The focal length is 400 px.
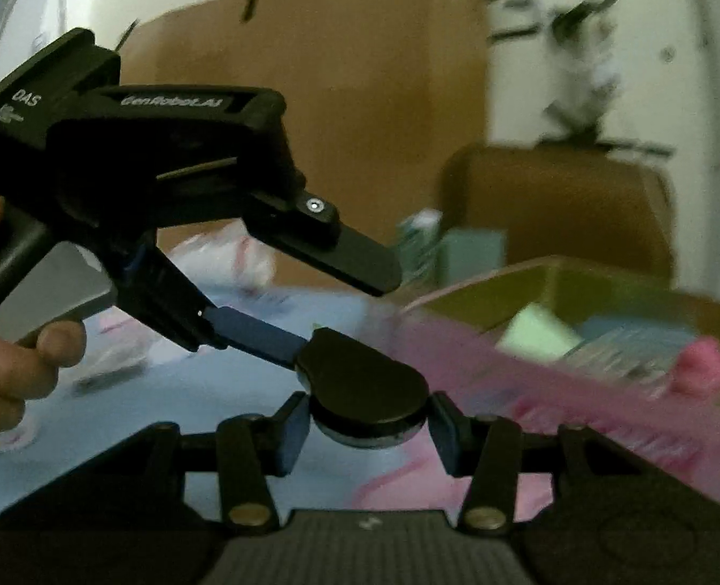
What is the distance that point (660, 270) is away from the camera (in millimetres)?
469

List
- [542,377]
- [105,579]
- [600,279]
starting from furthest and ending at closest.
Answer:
[600,279] → [542,377] → [105,579]

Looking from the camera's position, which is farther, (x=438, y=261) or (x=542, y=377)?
(x=438, y=261)

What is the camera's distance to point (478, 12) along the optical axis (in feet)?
1.543

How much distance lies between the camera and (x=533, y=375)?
202 millimetres

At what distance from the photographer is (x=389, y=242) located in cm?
60.9

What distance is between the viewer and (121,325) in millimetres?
399

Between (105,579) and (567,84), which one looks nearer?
(105,579)

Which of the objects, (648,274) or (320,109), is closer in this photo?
(648,274)

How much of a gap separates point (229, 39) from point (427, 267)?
0.541 meters

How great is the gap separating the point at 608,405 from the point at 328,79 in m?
0.581

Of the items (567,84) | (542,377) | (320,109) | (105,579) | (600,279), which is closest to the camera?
(105,579)

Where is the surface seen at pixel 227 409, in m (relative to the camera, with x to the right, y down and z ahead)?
(-0.095, 0.082, 0.264)

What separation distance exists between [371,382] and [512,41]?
0.584 metres

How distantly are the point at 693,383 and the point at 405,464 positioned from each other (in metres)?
0.226

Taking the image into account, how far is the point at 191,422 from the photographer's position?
244 mm

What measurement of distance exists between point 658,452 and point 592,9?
1.905ft

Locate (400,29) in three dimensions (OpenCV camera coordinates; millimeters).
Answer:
(58, -400, 508)

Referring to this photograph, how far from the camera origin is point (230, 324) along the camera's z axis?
0.620ft

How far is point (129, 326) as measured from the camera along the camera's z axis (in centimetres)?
40.7

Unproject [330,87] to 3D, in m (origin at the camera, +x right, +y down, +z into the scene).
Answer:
(-0.048, -0.320, 0.565)

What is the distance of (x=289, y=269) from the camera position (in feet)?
2.141

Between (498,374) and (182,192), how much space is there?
19.0 centimetres
